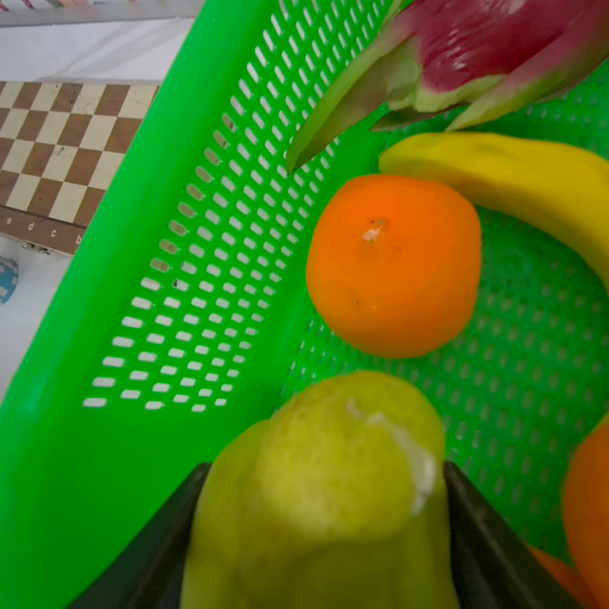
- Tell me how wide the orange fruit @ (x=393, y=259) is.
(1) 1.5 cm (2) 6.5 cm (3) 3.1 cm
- 2
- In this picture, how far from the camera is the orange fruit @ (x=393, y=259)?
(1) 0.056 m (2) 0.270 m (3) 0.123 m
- 3
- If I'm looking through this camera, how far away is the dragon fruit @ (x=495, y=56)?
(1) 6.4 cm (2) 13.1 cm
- 2
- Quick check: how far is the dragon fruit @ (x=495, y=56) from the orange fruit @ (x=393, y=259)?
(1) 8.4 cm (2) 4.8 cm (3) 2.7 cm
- 1
